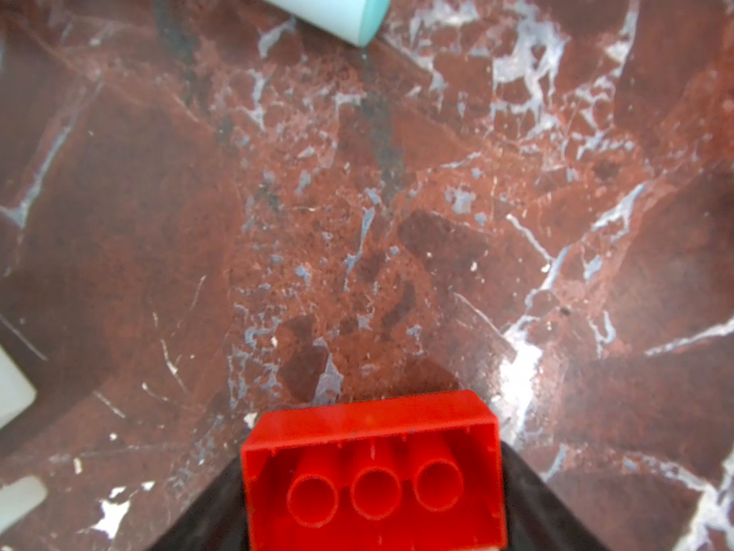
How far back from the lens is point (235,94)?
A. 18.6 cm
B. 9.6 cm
B

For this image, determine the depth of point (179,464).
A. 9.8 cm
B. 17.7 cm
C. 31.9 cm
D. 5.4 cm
A

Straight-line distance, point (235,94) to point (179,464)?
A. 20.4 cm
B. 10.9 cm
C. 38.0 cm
B

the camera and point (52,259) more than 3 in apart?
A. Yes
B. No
A

